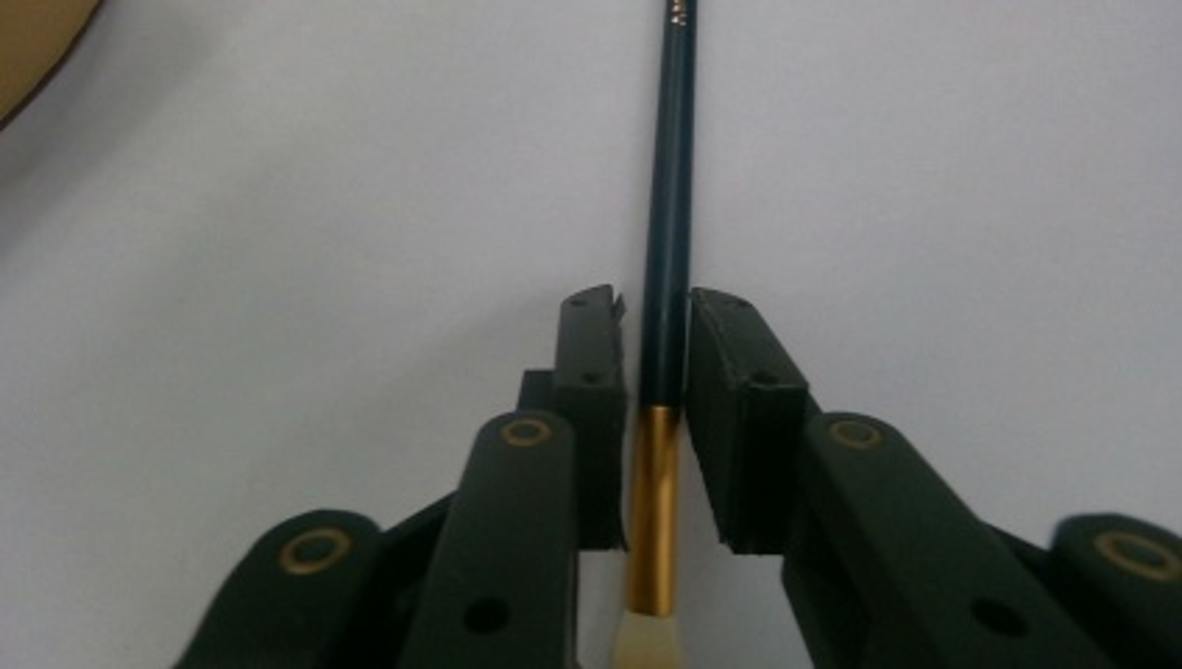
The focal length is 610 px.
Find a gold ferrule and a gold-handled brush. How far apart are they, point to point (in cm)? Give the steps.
Gold ferrule: at (653, 466), depth ≈ 9.4 cm
Gold-handled brush: at (662, 388), depth ≈ 9.6 cm
Gap in the image plane ≈ 1.2 cm
Depth gap = 9.6 - 9.4 = 0.2 cm
Distance = sqrt(gap in the image plane^2 + depth gap^2) = sqrt(1.2^2 + 0.2^2) = 1.2 cm
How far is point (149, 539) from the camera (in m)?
0.106
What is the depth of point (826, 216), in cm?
11.6
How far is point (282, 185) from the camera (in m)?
0.115
